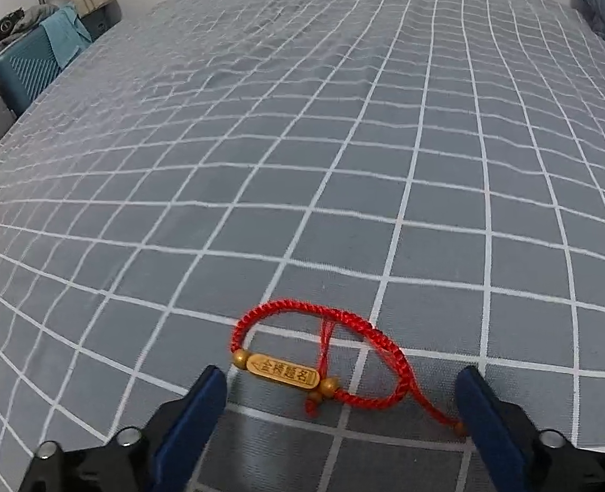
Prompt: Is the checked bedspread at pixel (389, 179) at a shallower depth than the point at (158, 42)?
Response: Yep.

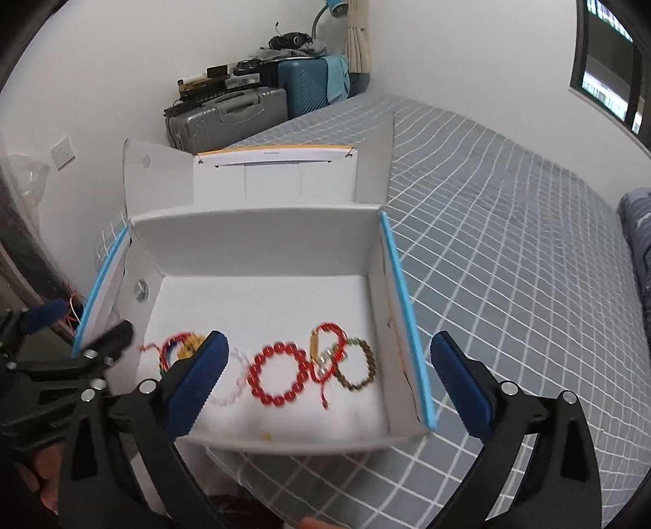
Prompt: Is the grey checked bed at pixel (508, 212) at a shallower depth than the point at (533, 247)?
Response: Nope.

